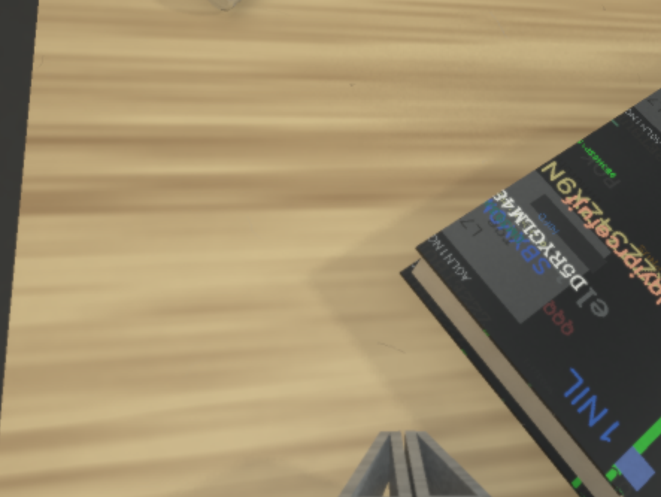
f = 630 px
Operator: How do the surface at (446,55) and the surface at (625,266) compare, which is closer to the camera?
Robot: The surface at (625,266).
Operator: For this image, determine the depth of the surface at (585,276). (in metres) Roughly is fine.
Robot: Around 0.13 m.
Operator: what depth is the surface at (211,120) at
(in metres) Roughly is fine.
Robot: Around 0.14 m.
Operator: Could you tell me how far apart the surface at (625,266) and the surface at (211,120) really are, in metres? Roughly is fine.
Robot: Around 0.10 m.
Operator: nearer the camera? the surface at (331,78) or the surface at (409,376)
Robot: The surface at (409,376).
